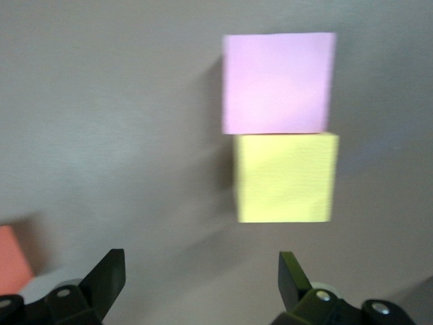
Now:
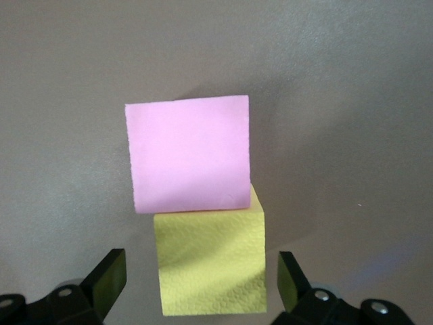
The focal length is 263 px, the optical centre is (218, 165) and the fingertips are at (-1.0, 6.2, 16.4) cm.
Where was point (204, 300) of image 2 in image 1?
[277, 211]
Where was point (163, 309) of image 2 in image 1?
[242, 217]
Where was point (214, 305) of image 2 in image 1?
[285, 215]
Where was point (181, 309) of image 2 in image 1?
[257, 218]
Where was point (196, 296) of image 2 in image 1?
[271, 208]
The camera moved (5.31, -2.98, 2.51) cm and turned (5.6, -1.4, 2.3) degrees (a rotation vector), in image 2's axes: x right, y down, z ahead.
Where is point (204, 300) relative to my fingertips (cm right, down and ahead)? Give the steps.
Match in image 1: (277, 211)
Lens distortion: small
Corrected for the turn = (277, 211) rotated by (-5.6, 1.4, -2.3) degrees = (288, 236)
Shift in x = 288 − 204 = 84 px
Pixels from centre = 288 − 218 = 70 px
Depth = (focal length × move right − pixels from centre × move ahead) ÷ shift = (263 × 5.31 − 70 × 2.51) ÷ 84 = (1396.53 − 175.7) ÷ 84 = 1220.83 ÷ 84 = 14.5 cm
Right of the camera = (x − centre x) × depth ÷ focal length = (204 − 218) × 14.5 ÷ 263 = -0.8 cm
Down from the camera = (y − centre y) × depth ÷ focal length = (300 − 165) × 14.5 ÷ 263 = 7.4 cm
Offset = (right, down, depth) − fingertips = (-0.8, 7.4, 14.5) − (-1.0, 6.2, 16.4) = (0.2, 1.2, -1.9) cm
Between the fingers? maybe
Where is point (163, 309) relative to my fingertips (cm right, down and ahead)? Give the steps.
Match in image 1: (242, 217)
Lens distortion: small
Corrected for the turn = (242, 217) rotated by (-5.6, 1.4, -2.3) degrees = (252, 243)
Shift in x = 252 − 163 = 89 px
Pixels from centre = 252 − 218 = 34 px
Depth = (focal length × move right − pixels from centre × move ahead) ÷ shift = (263 × 5.31 − 34 × 2.51) ÷ 89 = (1396.53 − 85.34) ÷ 89 = 1311.19 ÷ 89 = 14.7 cm
Right of the camera = (x − centre x) × depth ÷ focal length = (163 − 218) × 14.7 ÷ 263 = -3.1 cm
Down from the camera = (y − centre y) × depth ÷ focal length = (309 − 165) × 14.7 ÷ 263 = 8.0 cm
Offset = (right, down, depth) − fingertips = (-3.1, 8.0, 14.7) − (-1.0, 6.2, 16.4) = (-2.1, 1.8, -1.7) cm
Between the fingers? maybe
